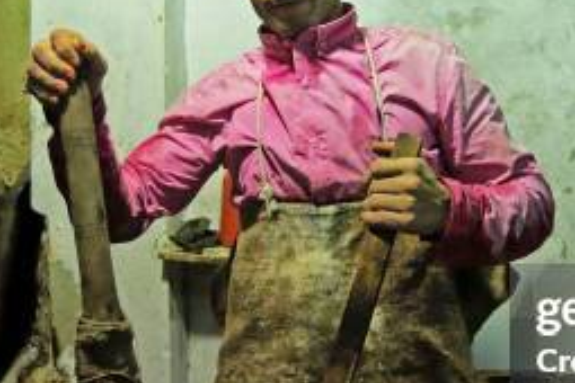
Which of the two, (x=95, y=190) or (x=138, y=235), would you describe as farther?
(x=138, y=235)

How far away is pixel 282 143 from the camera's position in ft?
4.39

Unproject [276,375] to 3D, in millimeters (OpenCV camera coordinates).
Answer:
(-14, 241, 1350)

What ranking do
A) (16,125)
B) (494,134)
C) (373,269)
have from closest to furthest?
(373,269) → (494,134) → (16,125)

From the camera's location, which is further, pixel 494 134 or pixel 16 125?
pixel 16 125

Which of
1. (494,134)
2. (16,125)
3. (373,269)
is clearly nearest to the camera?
(373,269)

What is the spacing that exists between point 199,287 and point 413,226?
51 cm

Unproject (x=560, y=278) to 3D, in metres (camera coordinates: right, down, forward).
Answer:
(0.39, 0.13, 1.44)

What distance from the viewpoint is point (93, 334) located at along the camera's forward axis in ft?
4.14

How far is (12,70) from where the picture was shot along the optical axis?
1.56 meters

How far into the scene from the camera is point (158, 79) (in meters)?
1.48

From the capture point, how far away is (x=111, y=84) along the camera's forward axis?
147 cm

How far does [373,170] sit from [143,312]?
55 centimetres

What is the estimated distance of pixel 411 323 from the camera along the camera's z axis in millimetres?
1301

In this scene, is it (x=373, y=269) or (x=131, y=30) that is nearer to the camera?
(x=373, y=269)

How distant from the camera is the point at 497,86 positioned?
1.45 meters

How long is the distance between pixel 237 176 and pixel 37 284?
410 millimetres

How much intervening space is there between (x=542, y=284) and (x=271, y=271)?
0.40m

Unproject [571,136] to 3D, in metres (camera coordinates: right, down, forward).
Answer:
(0.41, -0.08, 1.44)

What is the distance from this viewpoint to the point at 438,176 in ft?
4.09

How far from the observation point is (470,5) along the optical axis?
1434 millimetres

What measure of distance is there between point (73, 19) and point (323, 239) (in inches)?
19.6

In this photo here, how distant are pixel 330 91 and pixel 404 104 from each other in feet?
0.32
